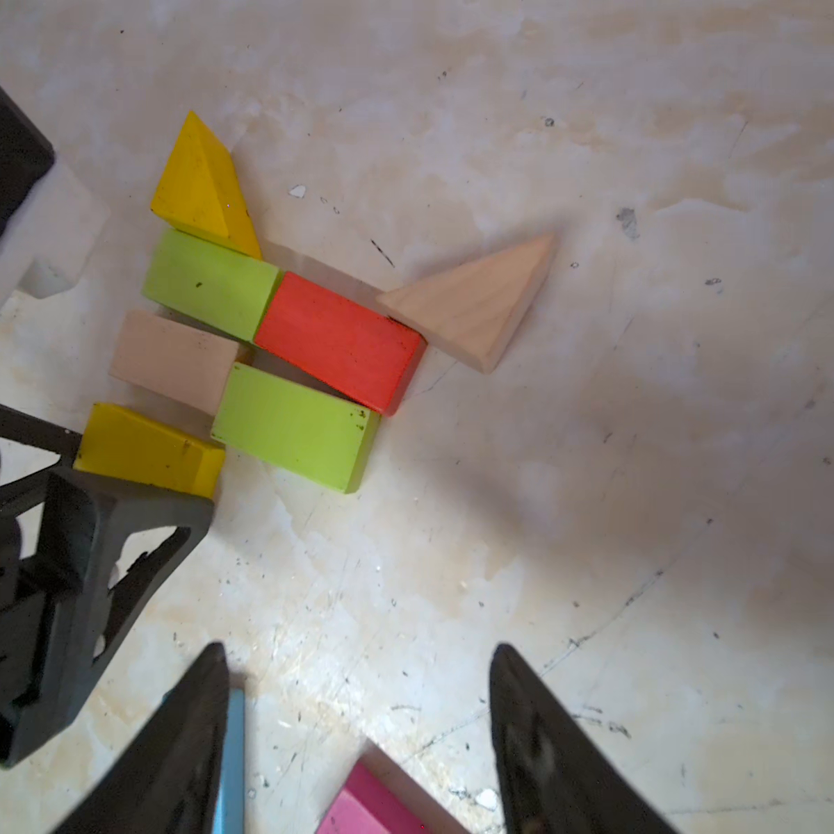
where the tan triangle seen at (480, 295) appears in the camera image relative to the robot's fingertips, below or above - above
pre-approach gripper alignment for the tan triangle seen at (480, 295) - right by 3.9 cm and up by 5.3 cm
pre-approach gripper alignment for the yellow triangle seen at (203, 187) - left by 5.8 cm and up by 7.9 cm
